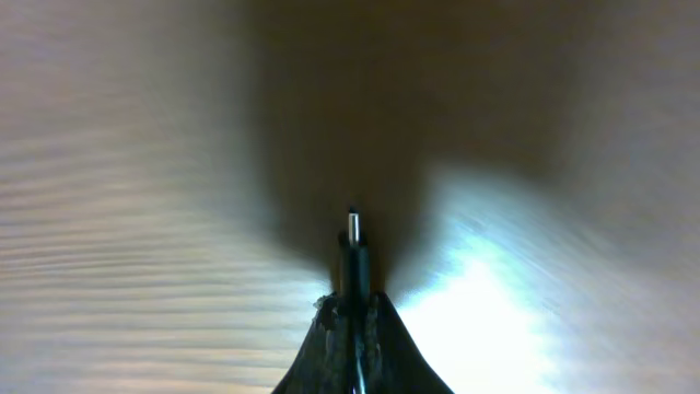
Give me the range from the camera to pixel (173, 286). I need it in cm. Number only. 11.1
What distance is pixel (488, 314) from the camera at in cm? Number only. 9.4
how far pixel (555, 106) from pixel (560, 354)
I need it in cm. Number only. 6.8
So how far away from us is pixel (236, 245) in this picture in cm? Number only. 10.0
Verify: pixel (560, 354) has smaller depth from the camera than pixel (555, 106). No
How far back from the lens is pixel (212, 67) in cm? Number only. 7.9
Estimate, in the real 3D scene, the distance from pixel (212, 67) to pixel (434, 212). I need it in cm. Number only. 6.1
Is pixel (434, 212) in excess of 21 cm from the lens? No
